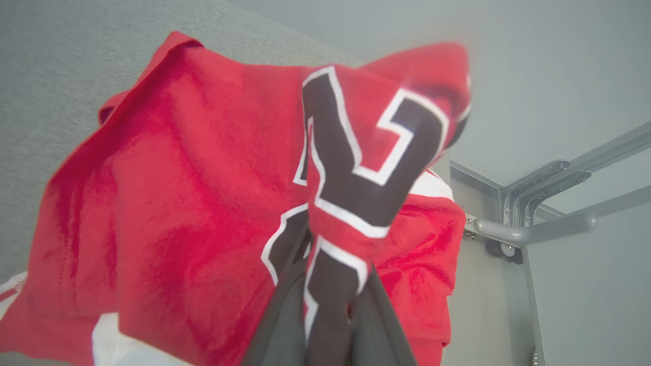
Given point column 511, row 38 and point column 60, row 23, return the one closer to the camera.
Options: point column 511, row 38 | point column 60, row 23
point column 60, row 23
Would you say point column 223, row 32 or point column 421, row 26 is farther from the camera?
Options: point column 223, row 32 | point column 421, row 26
point column 421, row 26
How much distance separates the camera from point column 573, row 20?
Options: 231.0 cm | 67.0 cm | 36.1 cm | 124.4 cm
36.1 cm
